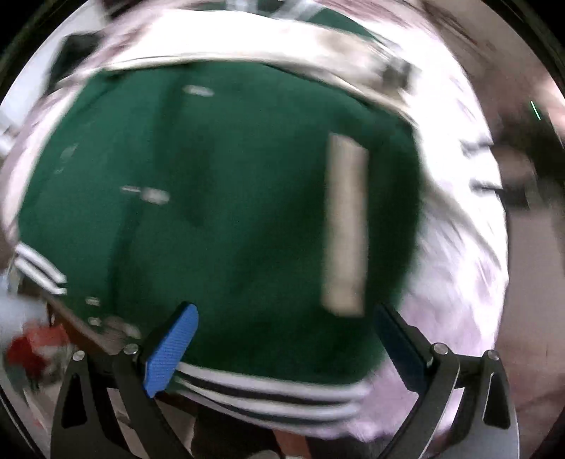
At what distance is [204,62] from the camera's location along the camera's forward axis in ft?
0.589
